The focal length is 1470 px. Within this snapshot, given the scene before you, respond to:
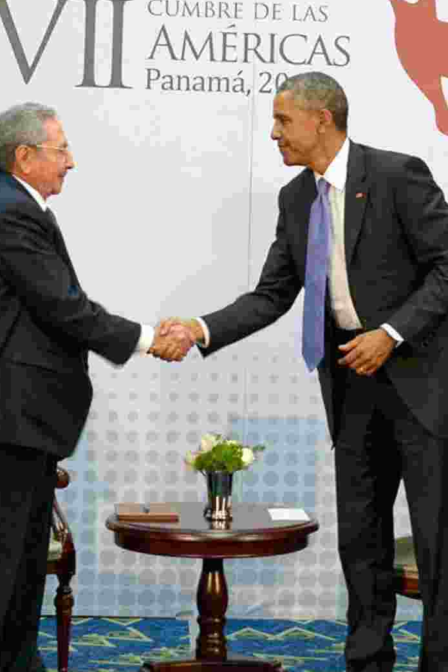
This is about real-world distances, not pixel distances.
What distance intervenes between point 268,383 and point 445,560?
1.84m

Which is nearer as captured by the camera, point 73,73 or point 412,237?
point 412,237

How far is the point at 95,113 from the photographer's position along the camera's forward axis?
5.83m

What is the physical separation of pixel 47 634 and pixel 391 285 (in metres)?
2.17

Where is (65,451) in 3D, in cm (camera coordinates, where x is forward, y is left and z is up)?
(425, 45, -33)

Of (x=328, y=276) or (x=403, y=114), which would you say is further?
(x=403, y=114)

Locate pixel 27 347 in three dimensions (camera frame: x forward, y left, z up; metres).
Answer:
(4.18, 0.56, -0.03)

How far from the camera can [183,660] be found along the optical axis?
4.47 meters

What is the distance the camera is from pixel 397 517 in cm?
603

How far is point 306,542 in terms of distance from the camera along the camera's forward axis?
178 inches

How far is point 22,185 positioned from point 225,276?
68.7 inches

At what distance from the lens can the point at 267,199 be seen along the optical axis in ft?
19.4

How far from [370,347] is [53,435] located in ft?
3.07

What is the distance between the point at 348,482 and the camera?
14.7 ft

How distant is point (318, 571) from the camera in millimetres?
6047

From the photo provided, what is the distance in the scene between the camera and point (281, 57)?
5.91m

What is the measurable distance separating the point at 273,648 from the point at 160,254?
159 cm

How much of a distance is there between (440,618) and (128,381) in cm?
205

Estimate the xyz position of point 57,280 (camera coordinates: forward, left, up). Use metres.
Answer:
(4.17, 0.47, 0.16)

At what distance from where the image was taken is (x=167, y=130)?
588cm

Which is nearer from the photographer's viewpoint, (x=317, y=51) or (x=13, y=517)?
(x=13, y=517)
